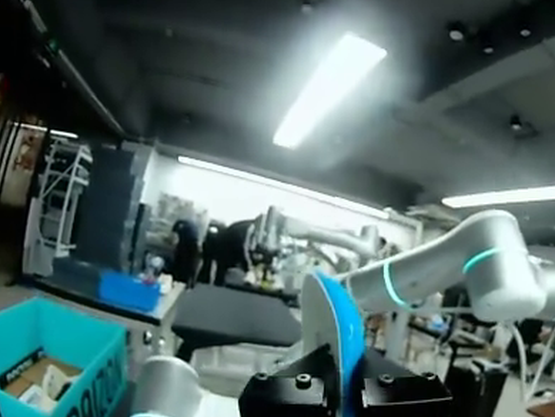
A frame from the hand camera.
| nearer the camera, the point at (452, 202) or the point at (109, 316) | The point at (109, 316). |
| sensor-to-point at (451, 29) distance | 5.6ft. |
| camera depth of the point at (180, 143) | 16.1ft. |
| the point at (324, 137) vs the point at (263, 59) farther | The point at (324, 137). |
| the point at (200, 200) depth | 16.1ft. |
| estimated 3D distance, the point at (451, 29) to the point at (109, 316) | 9.2ft. |
